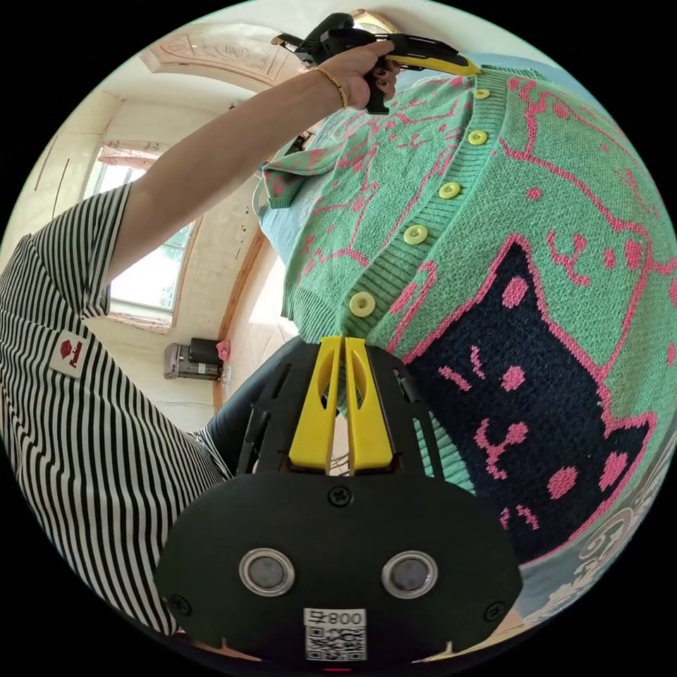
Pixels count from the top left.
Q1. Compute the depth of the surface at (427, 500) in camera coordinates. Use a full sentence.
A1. The surface at (427, 500) has a depth from the camera of 0.042 meters.

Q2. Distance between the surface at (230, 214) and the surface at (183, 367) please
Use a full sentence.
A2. In the real scene, the surface at (230, 214) and the surface at (183, 367) are separated by 2.746 meters, point to point.

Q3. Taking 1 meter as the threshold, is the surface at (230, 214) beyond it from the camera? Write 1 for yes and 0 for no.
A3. 1

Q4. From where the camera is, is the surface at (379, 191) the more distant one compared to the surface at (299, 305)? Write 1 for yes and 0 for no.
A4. 0

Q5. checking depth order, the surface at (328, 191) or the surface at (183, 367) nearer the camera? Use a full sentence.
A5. Comparing how far the surface at (328, 191) and the surface at (183, 367) are from the camera, the nearer is the surface at (328, 191).

